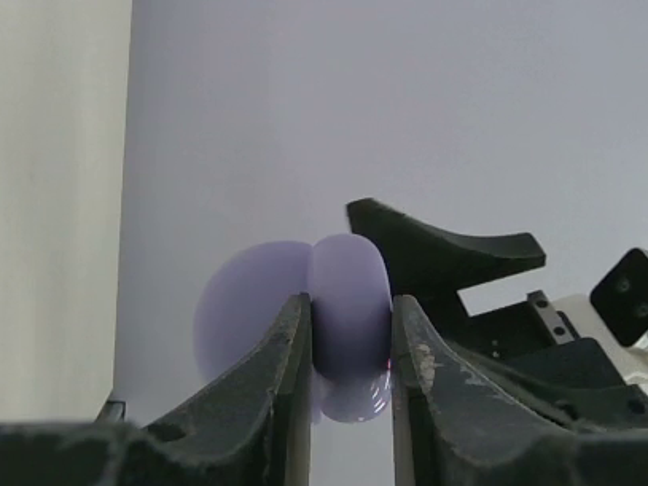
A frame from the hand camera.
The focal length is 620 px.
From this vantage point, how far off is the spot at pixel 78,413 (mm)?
Around 577 mm
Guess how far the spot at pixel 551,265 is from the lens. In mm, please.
Around 831 mm
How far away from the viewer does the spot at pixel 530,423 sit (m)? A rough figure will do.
Around 0.07 m
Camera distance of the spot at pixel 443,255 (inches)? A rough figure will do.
Around 12 in
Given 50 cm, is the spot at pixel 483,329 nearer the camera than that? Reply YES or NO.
YES
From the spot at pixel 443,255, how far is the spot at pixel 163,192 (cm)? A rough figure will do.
Around 52 cm
